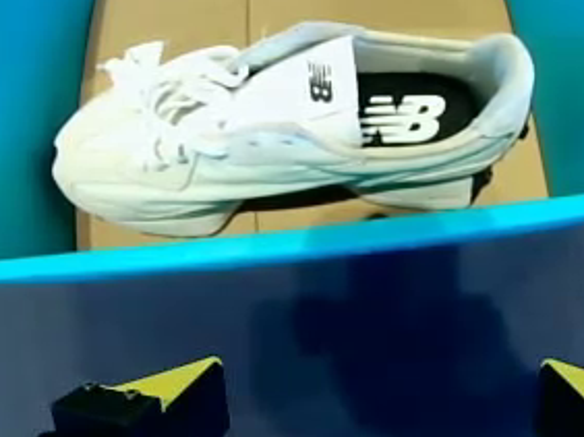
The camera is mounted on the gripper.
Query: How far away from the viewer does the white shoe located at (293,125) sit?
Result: 17.5 cm
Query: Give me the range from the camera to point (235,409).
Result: 28.6 cm
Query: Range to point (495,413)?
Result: 26.7 cm
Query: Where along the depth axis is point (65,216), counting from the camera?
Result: 29.9 cm
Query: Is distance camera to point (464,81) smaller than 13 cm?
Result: No
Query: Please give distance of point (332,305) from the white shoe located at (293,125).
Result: 15.0 cm
